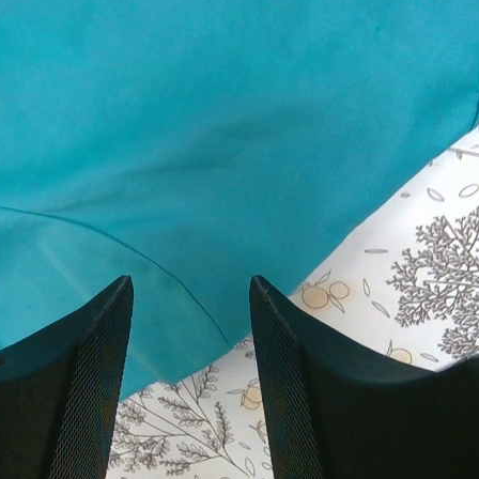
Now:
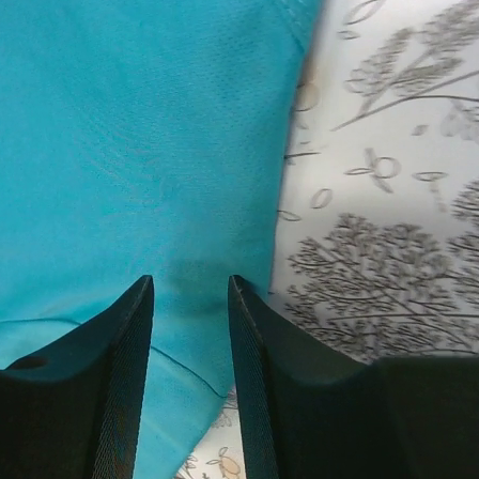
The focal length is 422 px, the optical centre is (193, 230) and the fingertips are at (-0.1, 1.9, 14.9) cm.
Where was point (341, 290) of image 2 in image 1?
[447, 260]
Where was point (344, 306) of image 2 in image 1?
[444, 273]
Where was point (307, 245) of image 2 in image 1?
[438, 221]
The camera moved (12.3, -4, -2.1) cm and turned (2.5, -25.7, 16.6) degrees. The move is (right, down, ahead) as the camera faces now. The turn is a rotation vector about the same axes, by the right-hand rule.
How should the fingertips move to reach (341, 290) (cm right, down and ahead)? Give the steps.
In image 1: (447, 260)
Lens distortion: small
With the camera's turn undone = (447, 260) rotated by (-2.5, 25.7, -16.6) degrees = (833, 147)
Shift in x = 833 - 341 = 492 px
Pixels from centre = 833 - 193 = 640 px
Depth = (focal length * move right - pixels from centre * move ahead) / shift = (422 * 12.3 - 640 * (-2.1)) / 492 = (5190.6 - (-1344)) / 492 = 6534.6 / 492 = 13.3 cm
Right of the camera = (x - centre x) * depth / focal length = (341 - 193) * 13.3 / 422 = 4.7 cm
Down from the camera = (y - centre y) * depth / focal length = (290 - 230) * 13.3 / 422 = 1.9 cm
Offset = (right, down, depth) - fingertips = (4.7, 1.9, 13.3) - (-0.1, 1.9, 14.9) = (4.8, 0.0, -1.6) cm
Between the fingers? maybe
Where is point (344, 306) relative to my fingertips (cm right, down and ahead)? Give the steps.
In image 1: (444, 273)
Lens distortion: small
With the camera's turn undone = (444, 273) rotated by (-2.5, 25.7, -16.6) degrees = (835, 168)
Shift in x = 835 - 344 = 491 px
Pixels from centre = 835 - 193 = 642 px
Depth = (focal length * move right - pixels from centre * move ahead) / shift = (422 * 12.3 - 642 * (-2.1)) / 491 = (5190.6 - (-1348.2)) / 491 = 6538.8 / 491 = 13.3 cm
Right of the camera = (x - centre x) * depth / focal length = (344 - 193) * 13.3 / 422 = 4.8 cm
Down from the camera = (y - centre y) * depth / focal length = (306 - 230) * 13.3 / 422 = 2.4 cm
Offset = (right, down, depth) - fingertips = (4.8, 2.4, 13.3) - (-0.1, 1.9, 14.9) = (4.9, 0.5, -1.6) cm
Between the fingers? maybe
